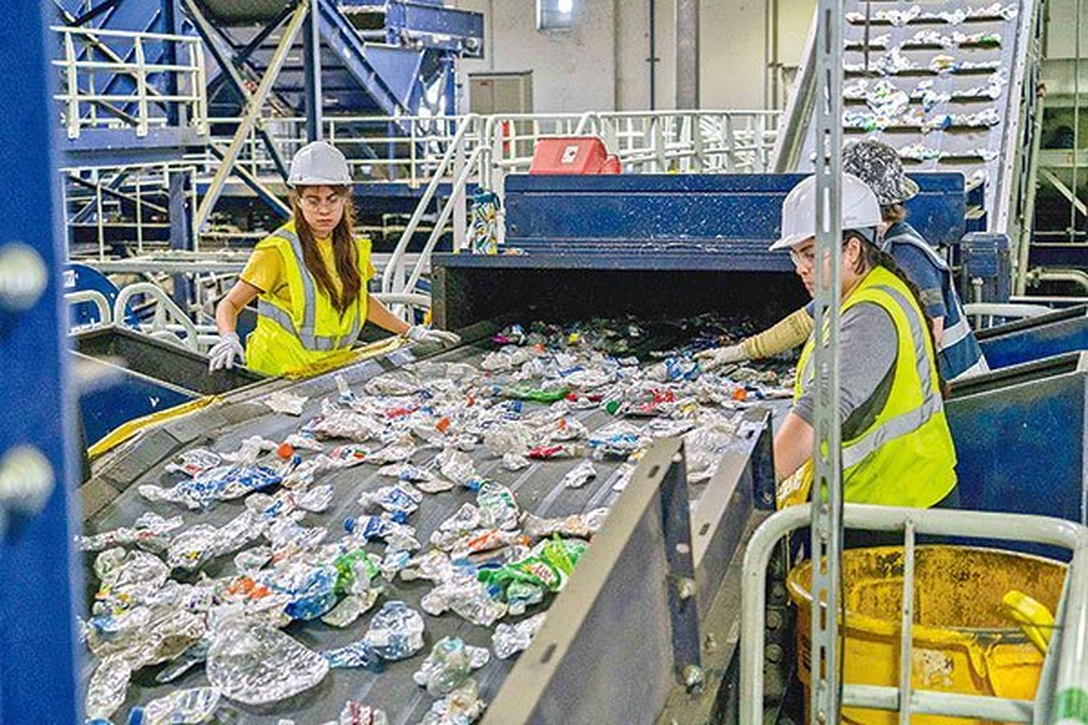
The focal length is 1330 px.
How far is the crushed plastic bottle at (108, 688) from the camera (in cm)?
238.9
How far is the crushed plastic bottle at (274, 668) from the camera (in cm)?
244.9
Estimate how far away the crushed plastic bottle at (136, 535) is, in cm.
309.2
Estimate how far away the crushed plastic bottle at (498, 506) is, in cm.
323.2
